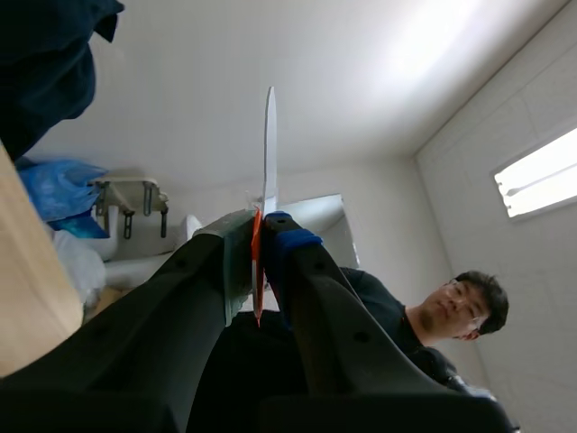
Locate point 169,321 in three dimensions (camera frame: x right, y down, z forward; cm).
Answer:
(-2.6, 2.2, 7.3)

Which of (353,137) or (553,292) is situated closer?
(553,292)

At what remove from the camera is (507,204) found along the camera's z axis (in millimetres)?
1920

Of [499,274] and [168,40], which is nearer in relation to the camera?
[168,40]

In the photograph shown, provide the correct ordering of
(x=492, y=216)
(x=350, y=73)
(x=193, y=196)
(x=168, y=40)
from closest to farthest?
(x=168, y=40), (x=350, y=73), (x=492, y=216), (x=193, y=196)

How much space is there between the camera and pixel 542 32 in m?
1.534

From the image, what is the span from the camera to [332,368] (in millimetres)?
64

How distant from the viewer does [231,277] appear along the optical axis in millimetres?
105

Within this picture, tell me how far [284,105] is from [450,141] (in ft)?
3.967

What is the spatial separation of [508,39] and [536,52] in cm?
14.5

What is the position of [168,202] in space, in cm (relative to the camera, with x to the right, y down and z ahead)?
(-93.0, -8.8, 259.7)

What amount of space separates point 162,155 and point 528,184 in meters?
1.957

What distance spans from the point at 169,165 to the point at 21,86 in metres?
1.669

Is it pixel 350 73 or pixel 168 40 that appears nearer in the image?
pixel 168 40

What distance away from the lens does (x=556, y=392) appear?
1855 mm

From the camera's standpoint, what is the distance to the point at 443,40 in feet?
4.955

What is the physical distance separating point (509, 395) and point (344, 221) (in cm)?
156.7

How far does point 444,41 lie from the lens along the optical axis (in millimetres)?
1518

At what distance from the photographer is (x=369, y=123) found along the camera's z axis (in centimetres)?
213.9

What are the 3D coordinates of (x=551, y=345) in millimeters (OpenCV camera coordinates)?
(1350, 691, 1826)

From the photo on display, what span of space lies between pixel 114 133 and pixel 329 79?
3.500ft

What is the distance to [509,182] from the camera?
6.138 ft

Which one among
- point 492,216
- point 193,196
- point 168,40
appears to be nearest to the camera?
point 168,40
